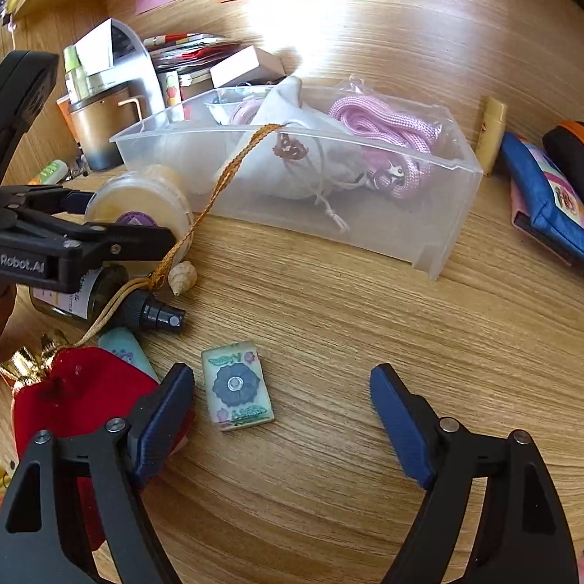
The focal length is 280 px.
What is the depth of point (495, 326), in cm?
13.2
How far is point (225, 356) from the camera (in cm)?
11.8
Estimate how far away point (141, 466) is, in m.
0.058
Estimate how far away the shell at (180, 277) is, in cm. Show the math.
Actual size ~ 1.8 cm
Edges: (168, 284), (196, 270)
Apparent size = sqrt((196 - 168)**2 + (284 - 270)**2) = 31 px
Depth = focal length * actual size / apparent size = 280 * 1.8 / 31 = 16.3 cm
